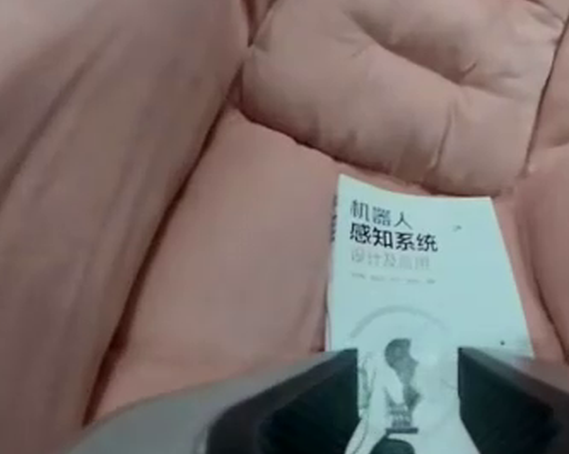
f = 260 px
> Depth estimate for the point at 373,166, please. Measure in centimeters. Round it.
25
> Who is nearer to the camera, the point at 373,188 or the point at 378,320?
point at 378,320
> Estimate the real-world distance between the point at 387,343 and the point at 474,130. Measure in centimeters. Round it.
24
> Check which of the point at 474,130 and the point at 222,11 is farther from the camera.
point at 474,130
